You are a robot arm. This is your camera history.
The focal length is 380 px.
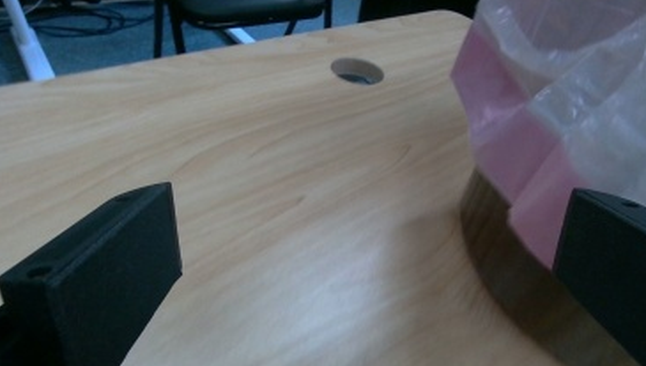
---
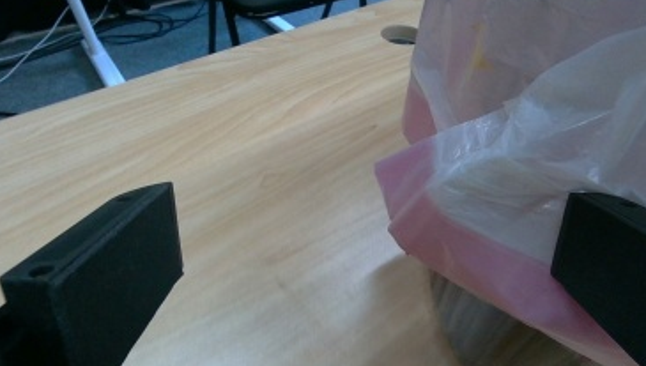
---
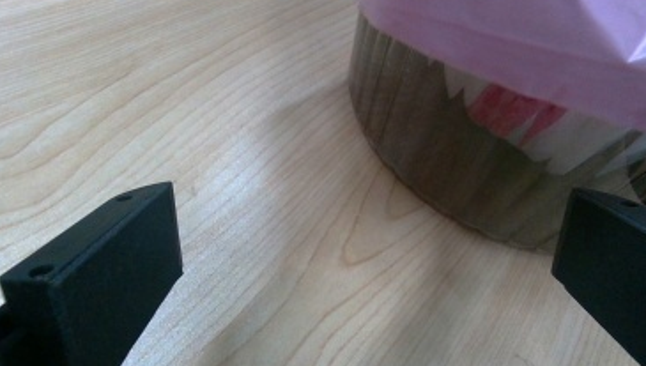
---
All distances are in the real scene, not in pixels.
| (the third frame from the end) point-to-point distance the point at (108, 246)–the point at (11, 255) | 153 millimetres |
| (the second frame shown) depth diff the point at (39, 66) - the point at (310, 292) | 1287 millimetres |
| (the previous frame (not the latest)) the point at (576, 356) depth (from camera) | 187 millimetres |
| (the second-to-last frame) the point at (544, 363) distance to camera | 186 millimetres |
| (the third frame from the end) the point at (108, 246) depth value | 66 millimetres |
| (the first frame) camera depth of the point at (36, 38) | 1389 millimetres |
